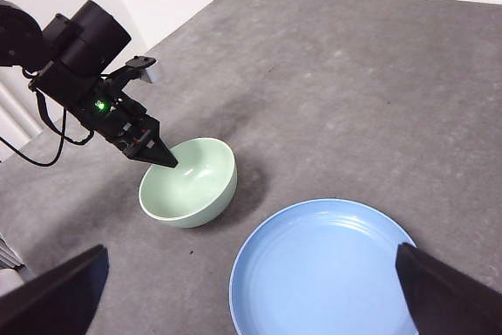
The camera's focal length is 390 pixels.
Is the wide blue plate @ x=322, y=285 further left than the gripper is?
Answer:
No.
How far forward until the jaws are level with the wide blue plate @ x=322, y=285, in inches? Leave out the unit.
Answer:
9.3
